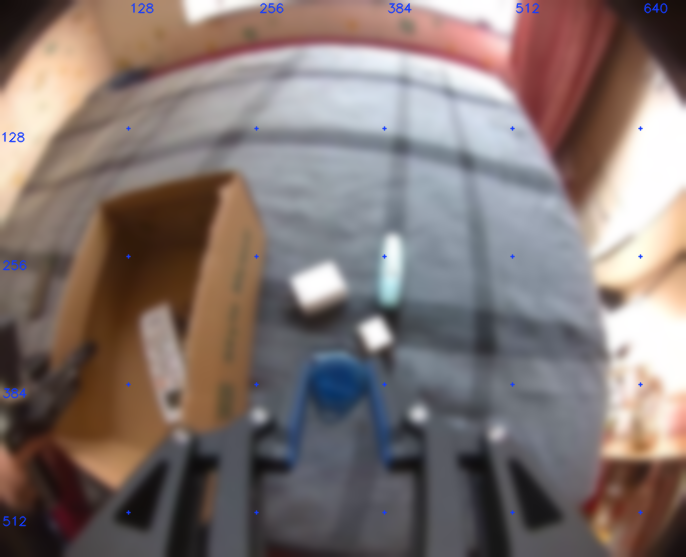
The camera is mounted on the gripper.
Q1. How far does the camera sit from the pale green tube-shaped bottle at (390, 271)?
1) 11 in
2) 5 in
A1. 1

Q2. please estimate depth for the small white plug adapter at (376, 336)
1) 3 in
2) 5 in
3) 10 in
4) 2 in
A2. 3

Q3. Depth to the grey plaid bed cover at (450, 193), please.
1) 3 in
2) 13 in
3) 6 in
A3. 2

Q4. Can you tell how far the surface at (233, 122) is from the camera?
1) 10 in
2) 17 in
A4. 2

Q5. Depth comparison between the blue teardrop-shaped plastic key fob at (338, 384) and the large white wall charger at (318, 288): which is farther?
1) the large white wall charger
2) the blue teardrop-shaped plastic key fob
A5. 1

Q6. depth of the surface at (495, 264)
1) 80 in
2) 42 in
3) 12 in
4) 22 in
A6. 3

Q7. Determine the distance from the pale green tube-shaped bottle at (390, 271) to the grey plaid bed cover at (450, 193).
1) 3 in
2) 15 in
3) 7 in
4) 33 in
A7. 3

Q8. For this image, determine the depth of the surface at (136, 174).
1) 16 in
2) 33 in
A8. 1

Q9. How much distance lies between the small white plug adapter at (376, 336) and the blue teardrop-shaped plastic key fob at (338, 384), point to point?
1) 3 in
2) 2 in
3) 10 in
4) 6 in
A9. 4

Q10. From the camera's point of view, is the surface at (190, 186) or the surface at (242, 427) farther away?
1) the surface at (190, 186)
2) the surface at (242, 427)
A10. 1

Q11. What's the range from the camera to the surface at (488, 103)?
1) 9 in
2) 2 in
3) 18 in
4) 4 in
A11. 3

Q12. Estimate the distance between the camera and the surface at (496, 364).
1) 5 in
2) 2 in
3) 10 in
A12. 3

